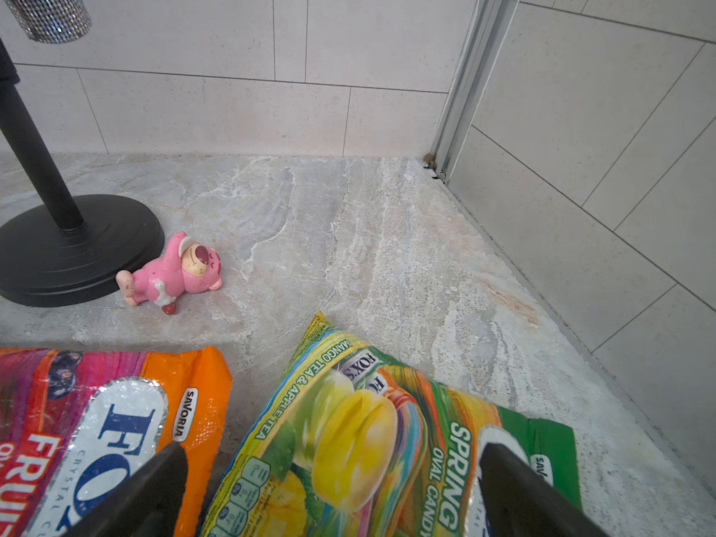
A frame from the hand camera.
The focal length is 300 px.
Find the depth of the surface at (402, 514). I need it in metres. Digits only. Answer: 0.118
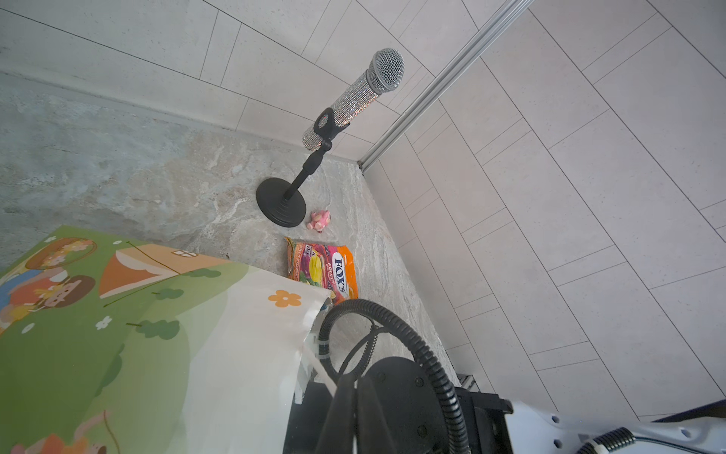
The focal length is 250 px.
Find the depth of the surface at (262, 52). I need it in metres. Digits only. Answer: 0.481
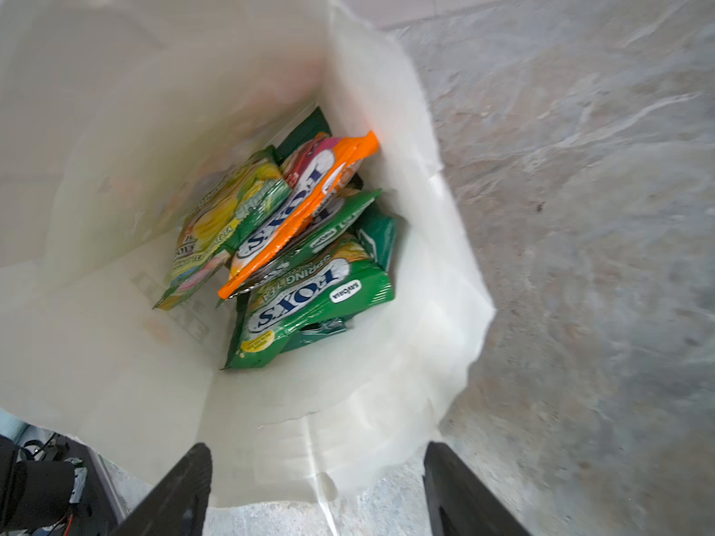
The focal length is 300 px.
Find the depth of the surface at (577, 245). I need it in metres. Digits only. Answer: 0.256
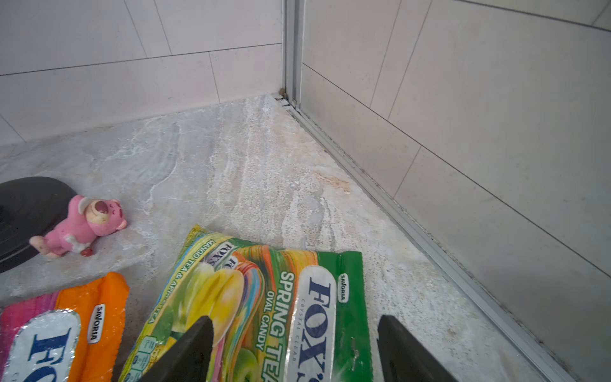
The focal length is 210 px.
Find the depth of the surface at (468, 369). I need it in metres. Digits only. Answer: 0.160
